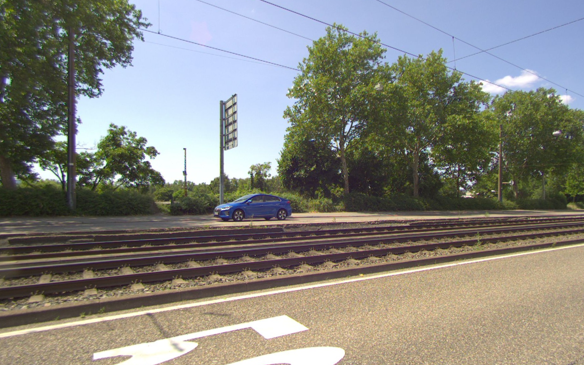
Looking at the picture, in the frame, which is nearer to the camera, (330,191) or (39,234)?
(39,234)

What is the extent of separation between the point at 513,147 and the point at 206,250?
5318 centimetres

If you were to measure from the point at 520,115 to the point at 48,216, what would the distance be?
57436 mm

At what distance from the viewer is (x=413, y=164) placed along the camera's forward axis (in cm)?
3858

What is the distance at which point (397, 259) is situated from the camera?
7022mm

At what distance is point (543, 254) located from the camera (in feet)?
29.1

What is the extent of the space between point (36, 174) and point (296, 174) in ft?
68.9

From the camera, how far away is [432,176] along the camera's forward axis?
3855cm

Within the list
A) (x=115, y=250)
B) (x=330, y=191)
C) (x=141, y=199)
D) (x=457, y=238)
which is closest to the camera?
(x=115, y=250)

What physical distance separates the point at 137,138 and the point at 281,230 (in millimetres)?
21783

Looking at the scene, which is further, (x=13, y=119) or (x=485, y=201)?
(x=485, y=201)

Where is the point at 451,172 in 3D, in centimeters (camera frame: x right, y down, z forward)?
(2098, -132, 4541)

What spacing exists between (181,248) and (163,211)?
15.5m

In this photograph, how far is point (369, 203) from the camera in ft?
106

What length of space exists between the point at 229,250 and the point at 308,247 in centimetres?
223

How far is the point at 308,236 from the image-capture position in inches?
442

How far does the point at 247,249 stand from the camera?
8321 millimetres

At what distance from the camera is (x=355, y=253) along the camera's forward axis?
8213mm

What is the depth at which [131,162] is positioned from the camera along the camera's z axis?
26.5 m

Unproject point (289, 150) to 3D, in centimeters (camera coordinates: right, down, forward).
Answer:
(-28, -298, 3294)

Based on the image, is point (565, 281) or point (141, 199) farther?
point (141, 199)

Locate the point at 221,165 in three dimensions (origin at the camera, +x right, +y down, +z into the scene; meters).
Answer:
(-5.13, -1.19, 24.25)

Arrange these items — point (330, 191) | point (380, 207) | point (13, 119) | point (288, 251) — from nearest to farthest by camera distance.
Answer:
point (288, 251) < point (13, 119) < point (380, 207) < point (330, 191)
